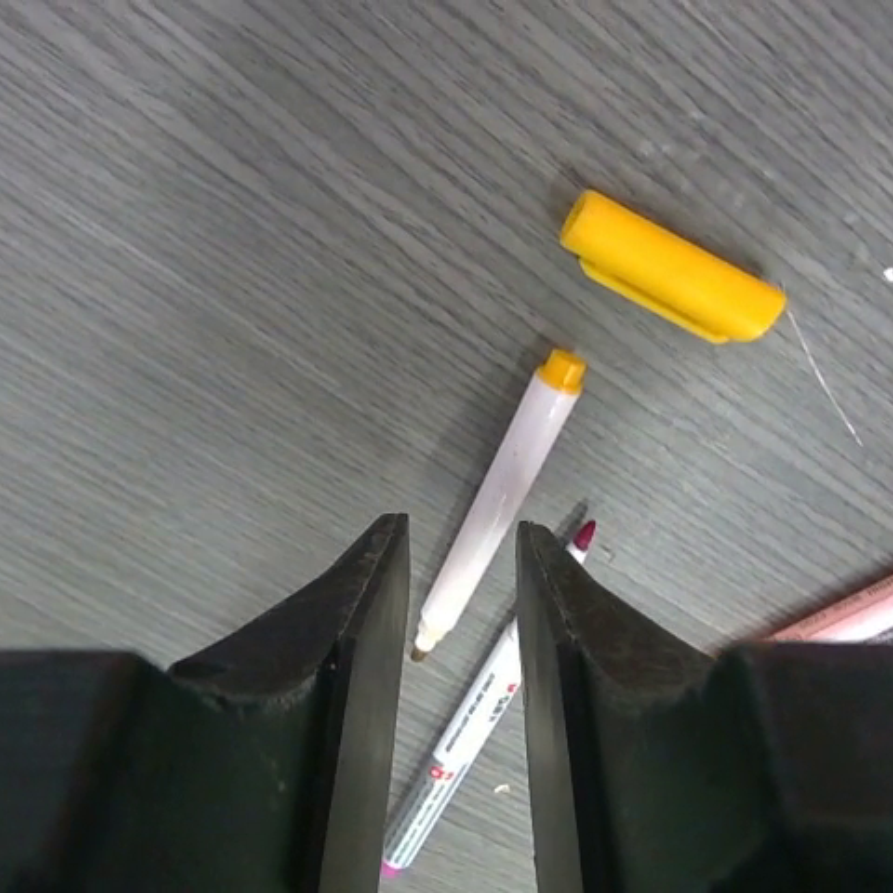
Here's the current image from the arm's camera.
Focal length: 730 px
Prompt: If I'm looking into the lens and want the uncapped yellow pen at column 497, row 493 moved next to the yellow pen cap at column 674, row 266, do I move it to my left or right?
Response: Left.

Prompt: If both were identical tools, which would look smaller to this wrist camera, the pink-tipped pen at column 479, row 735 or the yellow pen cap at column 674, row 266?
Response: The pink-tipped pen.

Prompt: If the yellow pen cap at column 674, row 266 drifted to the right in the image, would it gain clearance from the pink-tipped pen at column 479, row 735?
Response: Yes.

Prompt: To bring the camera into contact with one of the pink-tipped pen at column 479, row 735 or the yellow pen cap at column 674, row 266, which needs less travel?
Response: The yellow pen cap.

